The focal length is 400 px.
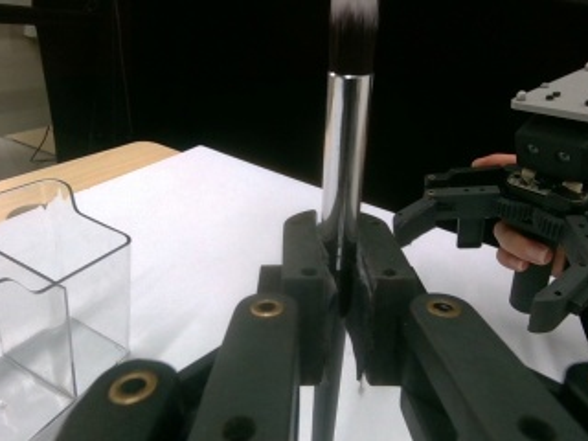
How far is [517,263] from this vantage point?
0.936 ft

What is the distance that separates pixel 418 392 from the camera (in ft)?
0.238

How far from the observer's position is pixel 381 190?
108.3 cm

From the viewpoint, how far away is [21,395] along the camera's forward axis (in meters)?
0.177

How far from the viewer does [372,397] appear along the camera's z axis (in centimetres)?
25.8

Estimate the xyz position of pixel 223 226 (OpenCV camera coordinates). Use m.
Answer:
(-0.072, 0.007, 0.405)

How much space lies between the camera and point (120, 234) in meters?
0.212

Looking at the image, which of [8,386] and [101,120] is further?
[101,120]

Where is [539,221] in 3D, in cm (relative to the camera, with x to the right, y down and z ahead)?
(15.3, 0.1, 24.7)

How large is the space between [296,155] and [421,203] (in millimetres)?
899

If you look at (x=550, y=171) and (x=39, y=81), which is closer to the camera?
(x=550, y=171)

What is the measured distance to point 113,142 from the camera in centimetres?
142.6

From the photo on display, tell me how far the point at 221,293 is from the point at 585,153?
261mm

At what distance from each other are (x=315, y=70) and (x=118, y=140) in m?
0.799

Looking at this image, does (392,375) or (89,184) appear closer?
(392,375)

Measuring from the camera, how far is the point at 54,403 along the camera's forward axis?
20.0 centimetres

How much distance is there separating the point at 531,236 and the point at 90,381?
294 mm
